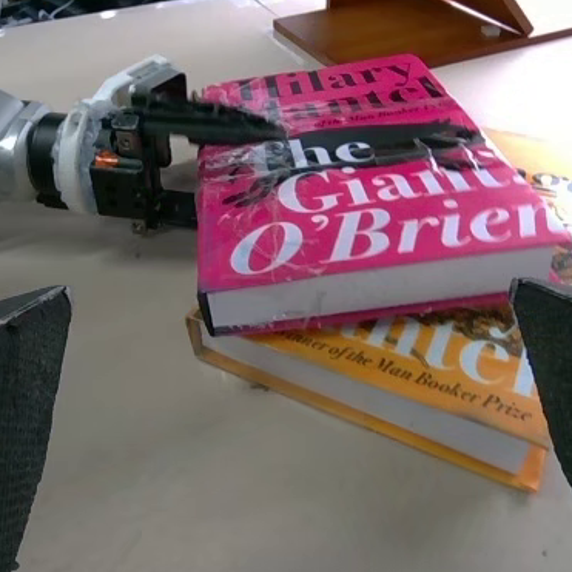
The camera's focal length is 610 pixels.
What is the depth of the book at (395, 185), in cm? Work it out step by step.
True size ~ 14.7 cm
Endpoints: (197, 209), (516, 171)
Apparent size = sqrt((516 - 197)**2 + (209 - 171)**2) = 321 px
Distance = focal length * true size / apparent size = 610 * 14.7 / 321 = 27.9 cm
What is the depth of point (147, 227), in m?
0.340
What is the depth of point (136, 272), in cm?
33.1
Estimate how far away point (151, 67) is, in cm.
38.1
